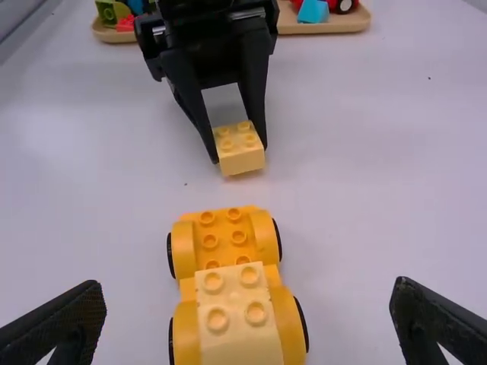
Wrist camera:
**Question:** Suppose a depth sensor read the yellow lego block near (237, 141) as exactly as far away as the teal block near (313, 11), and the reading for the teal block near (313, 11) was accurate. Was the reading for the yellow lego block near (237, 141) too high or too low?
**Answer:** too high

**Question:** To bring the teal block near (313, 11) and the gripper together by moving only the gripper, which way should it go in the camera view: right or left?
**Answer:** right

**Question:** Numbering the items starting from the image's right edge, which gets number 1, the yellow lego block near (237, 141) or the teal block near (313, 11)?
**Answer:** the teal block

